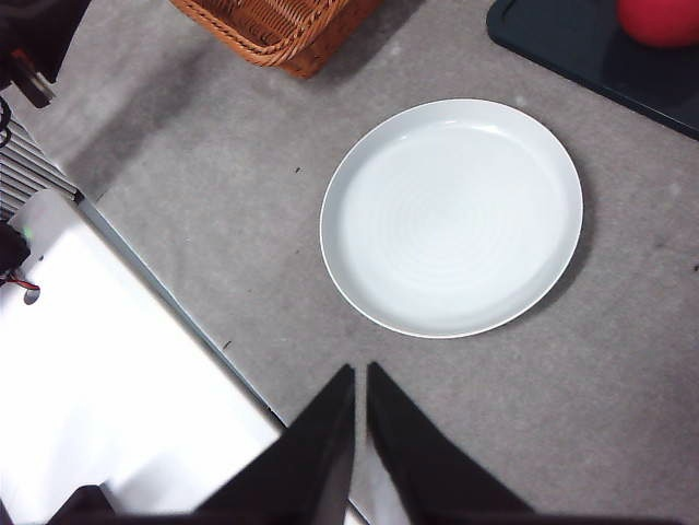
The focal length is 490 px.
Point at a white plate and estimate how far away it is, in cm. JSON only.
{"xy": [452, 210], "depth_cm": 36.6}
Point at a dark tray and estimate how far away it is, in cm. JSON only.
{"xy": [576, 38], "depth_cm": 38.0}
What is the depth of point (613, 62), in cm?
36.2
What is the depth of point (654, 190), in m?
0.328
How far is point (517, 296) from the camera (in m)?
0.327
